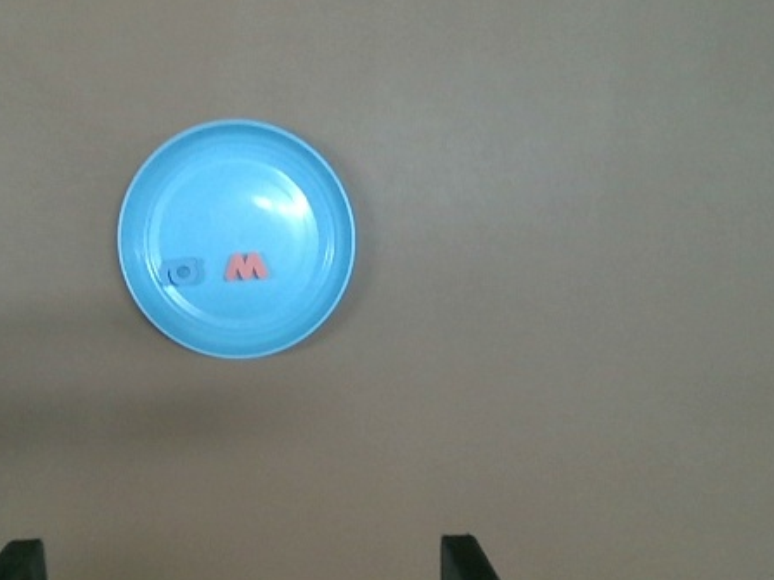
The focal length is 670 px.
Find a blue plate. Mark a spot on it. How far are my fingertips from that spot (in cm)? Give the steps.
Where the fingertips would meet: at (245, 546), depth ≈ 16.4 cm
Blue plate: at (238, 222), depth ≈ 57.6 cm
Ahead = object depth - fingertip depth = 57.6 - 16.4 = 41.2 cm
Right of the fingertips ≈ -3.3 cm
Down from the fingertips ≈ -12.8 cm
Straight-line distance = sqrt(ahead^2 + right^2 + down^2) = sqrt(41.2^2 + (-3.3)^2 + (-12.8)^2) = 43.3 cm
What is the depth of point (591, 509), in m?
0.60
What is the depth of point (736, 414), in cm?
58.9
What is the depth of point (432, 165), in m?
0.57
